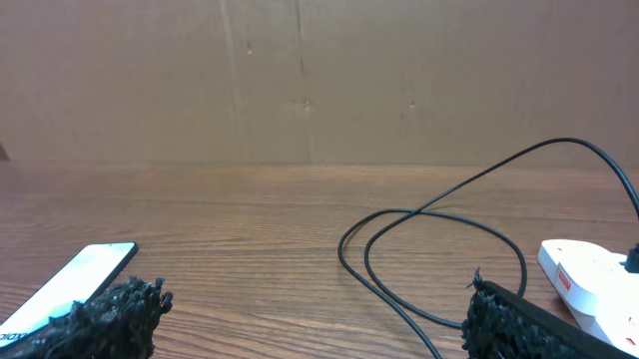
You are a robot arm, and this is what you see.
How far do I need to slide sideways to line up with the socket @ (589, 279)? Give it in centimeters. Just the number. Count right as positive.

22.4

Tell me the along-axis distance from the gripper's tips to the socket @ (589, 279). Give it in centimeters. Just the number.

13.6

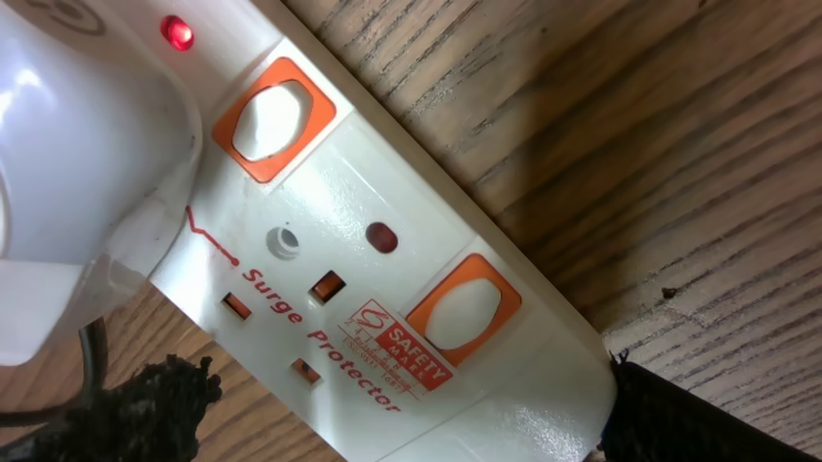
How far do I need to slide sideways to line up with the white plug @ (64, 193)? Give it in centimeters. Just the number. Count right as positive.

-4.7

